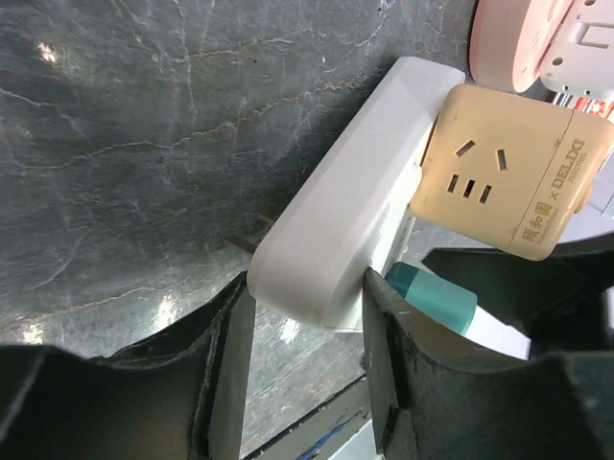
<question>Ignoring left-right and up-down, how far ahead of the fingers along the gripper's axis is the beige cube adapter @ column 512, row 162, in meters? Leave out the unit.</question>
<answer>0.025</answer>
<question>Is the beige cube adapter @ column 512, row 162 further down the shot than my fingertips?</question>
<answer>no</answer>
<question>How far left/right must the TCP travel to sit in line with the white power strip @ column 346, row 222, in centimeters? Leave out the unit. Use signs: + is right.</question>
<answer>1.3</answer>
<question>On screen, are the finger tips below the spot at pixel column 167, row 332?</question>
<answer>no</answer>
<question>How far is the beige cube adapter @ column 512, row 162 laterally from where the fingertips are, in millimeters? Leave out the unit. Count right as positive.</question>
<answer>75</answer>
